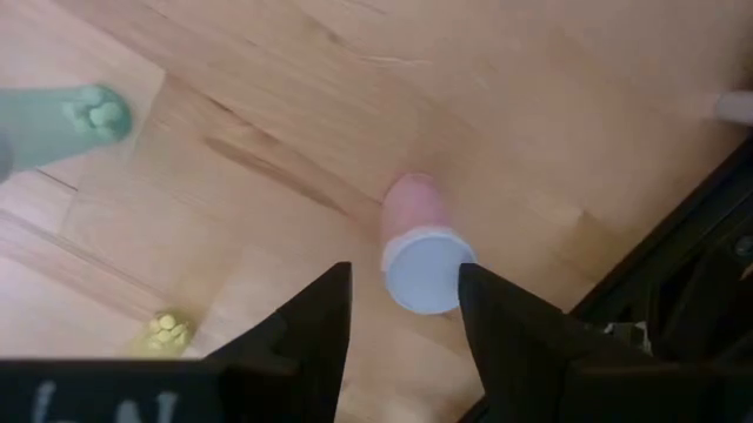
From the camera's view, can you rule out the green bottle at (53, 123) being to the right of the pale cap at (419, 240)?

Yes

Poking the green bottle at (53, 123) so it moves away from the image's vertical centre line: left or right side?

Right

